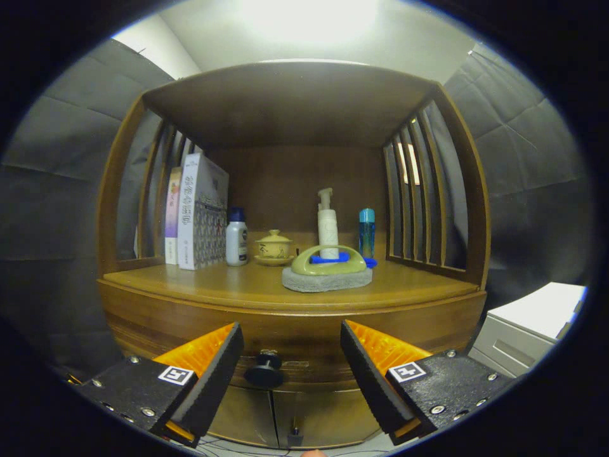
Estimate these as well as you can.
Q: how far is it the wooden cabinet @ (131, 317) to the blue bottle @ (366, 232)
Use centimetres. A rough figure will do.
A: 47
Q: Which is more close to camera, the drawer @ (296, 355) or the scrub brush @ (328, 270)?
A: drawer
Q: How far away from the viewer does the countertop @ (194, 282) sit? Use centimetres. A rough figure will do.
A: 25
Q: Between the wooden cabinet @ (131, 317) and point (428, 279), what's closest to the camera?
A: wooden cabinet @ (131, 317)
